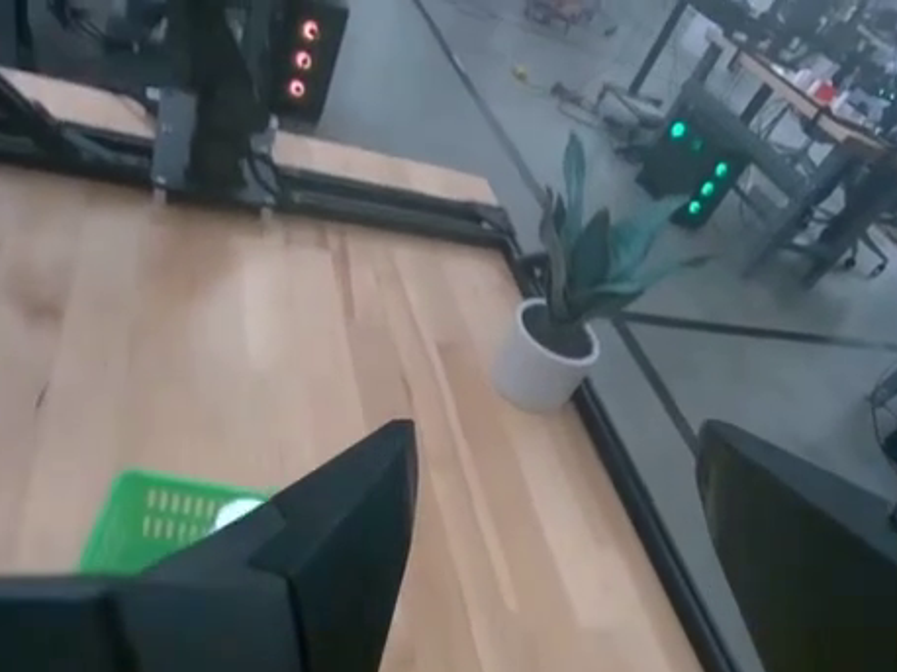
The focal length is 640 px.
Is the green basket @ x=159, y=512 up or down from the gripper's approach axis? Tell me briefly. Move down.
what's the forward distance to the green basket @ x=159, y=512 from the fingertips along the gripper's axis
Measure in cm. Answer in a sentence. Along the gripper's pointing direction, the green basket @ x=159, y=512 lies ahead of the fingertips by 25.6 cm.
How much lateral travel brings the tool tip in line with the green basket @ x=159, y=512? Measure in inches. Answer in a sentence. The TCP must translate sideways to align with the green basket @ x=159, y=512, by 8.9 in to the left.
